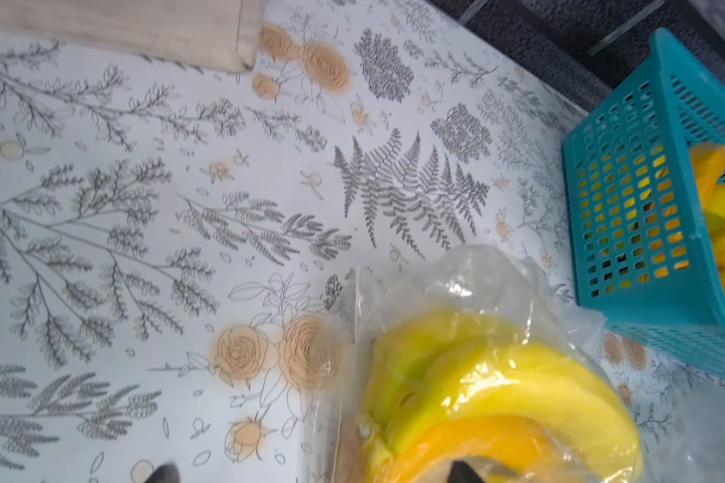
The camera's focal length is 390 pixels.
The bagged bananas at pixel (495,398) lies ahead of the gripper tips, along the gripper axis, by 62 millimetres.
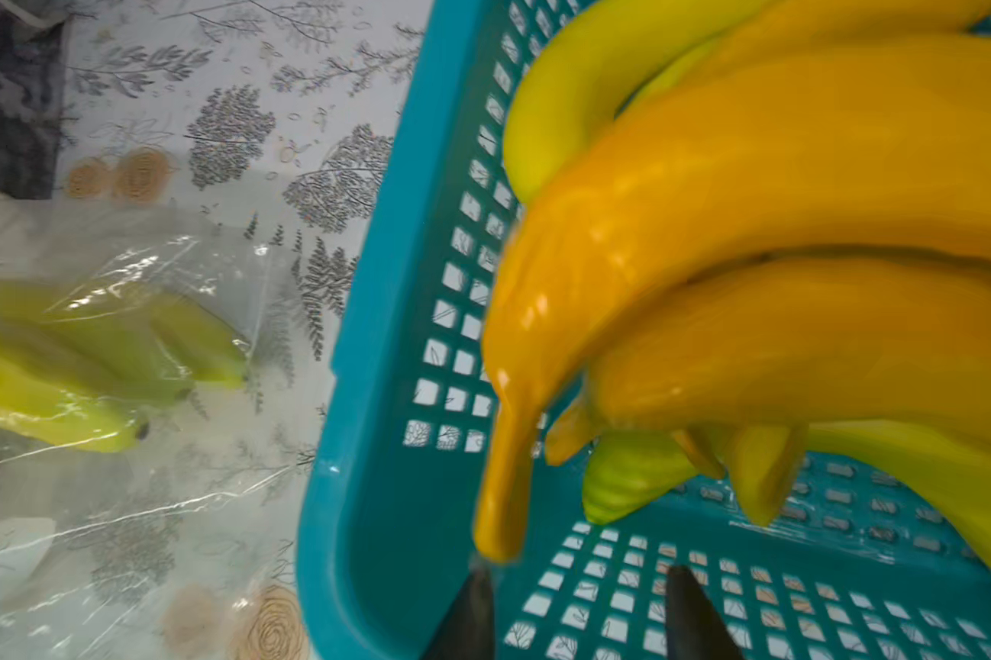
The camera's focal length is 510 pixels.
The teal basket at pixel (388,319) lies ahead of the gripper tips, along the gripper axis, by 52 millimetres.
